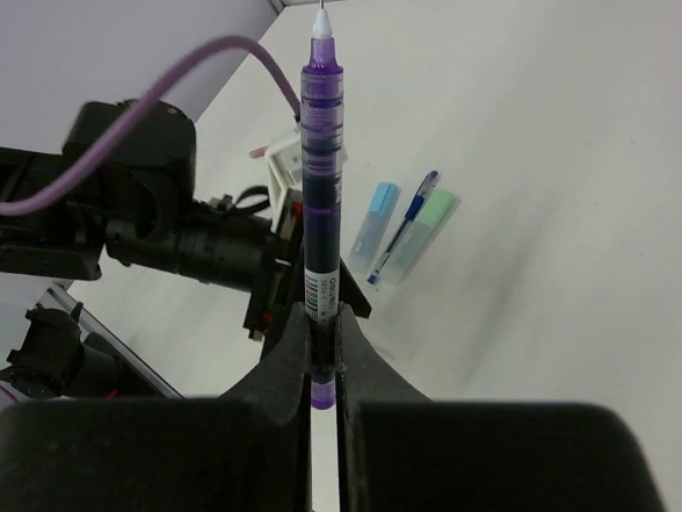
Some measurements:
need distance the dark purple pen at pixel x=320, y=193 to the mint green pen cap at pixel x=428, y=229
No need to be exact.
Approximately 386 millimetres
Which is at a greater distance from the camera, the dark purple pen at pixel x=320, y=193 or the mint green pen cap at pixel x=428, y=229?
The mint green pen cap
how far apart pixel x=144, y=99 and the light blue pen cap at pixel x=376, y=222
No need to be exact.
Approximately 307 millimetres
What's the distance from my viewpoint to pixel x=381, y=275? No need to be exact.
Approximately 479 millimetres
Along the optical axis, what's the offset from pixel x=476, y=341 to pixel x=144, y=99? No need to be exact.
Approximately -152 millimetres
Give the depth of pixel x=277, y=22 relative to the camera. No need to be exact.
Approximately 908 millimetres
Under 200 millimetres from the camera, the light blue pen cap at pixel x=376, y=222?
Nope
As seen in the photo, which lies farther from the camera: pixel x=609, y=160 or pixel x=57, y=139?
Pixel x=57, y=139
